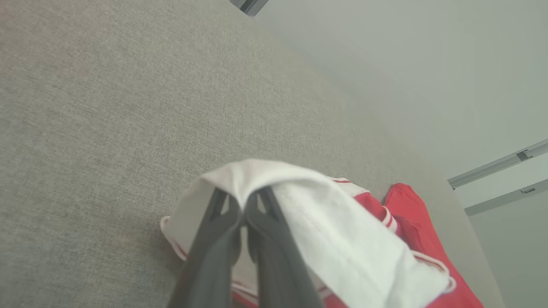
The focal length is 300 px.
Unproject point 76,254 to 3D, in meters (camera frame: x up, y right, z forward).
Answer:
(-0.046, -0.089, 0.126)

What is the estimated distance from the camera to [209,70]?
0.247 metres

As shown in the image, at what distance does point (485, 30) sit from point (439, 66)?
0.387ft

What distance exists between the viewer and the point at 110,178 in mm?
149

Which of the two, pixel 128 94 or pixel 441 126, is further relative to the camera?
pixel 441 126

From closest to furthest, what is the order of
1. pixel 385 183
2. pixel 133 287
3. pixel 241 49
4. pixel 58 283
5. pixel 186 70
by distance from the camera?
pixel 58 283
pixel 133 287
pixel 186 70
pixel 241 49
pixel 385 183

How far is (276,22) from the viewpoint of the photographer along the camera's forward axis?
0.692m

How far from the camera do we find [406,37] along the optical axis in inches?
28.50

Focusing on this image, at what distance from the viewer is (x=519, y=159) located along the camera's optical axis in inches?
40.50

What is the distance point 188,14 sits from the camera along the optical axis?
0.885 ft

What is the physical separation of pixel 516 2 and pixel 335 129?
61.6 cm

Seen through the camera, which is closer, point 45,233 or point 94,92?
point 45,233

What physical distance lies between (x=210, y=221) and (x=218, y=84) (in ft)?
0.610

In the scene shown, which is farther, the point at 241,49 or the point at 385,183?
the point at 385,183

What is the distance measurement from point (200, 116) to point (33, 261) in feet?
0.433

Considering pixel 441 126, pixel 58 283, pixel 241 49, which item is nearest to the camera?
pixel 58 283

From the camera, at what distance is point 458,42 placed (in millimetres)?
733

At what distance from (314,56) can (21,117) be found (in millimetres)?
703

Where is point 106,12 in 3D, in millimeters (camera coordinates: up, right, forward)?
(100, -118, 198)

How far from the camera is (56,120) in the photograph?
142mm

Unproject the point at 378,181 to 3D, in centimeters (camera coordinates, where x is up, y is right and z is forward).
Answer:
(-3.4, 13.2, 38.9)

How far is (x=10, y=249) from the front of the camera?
0.361 feet

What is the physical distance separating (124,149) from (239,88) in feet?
0.426
